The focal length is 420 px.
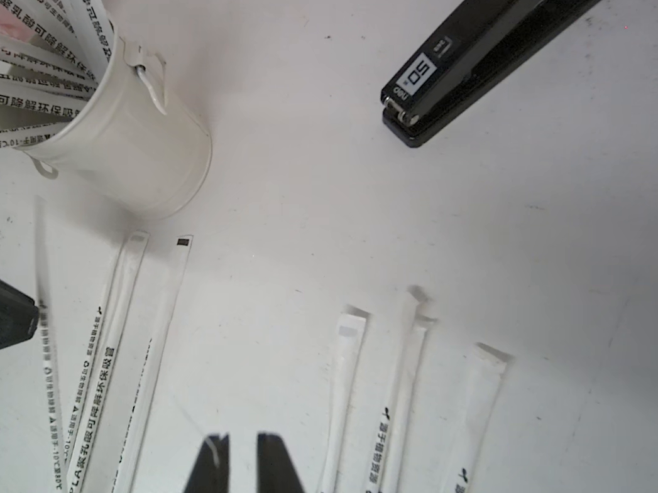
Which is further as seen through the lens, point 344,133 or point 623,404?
point 344,133

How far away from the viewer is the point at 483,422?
232mm

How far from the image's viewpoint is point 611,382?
228mm

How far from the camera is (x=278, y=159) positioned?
0.298 metres

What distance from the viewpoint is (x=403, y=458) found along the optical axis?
0.236 meters

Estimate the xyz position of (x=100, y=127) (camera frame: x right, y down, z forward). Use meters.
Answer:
(-0.127, -0.062, 0.212)

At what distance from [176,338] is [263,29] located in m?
0.237

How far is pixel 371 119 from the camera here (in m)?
0.290

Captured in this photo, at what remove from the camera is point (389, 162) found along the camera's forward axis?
0.279 metres

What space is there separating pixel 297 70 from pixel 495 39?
13.2 centimetres

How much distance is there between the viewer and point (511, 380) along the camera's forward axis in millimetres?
236

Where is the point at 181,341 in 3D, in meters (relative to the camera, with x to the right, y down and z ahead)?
(-0.101, 0.061, 0.278)

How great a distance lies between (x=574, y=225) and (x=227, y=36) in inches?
10.87

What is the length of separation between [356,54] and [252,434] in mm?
246

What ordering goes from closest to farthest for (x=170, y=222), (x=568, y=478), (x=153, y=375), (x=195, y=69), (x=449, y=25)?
(x=568, y=478)
(x=449, y=25)
(x=153, y=375)
(x=170, y=222)
(x=195, y=69)

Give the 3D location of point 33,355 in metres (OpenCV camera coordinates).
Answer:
(-0.237, 0.084, 0.303)

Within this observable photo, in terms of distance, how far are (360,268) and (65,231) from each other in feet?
0.834

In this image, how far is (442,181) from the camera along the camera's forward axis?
10.56 inches

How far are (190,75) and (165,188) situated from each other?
0.117 meters

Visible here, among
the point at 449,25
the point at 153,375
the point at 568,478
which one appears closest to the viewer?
the point at 568,478

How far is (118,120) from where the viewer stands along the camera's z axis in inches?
8.62

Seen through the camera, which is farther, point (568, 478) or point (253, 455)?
point (253, 455)
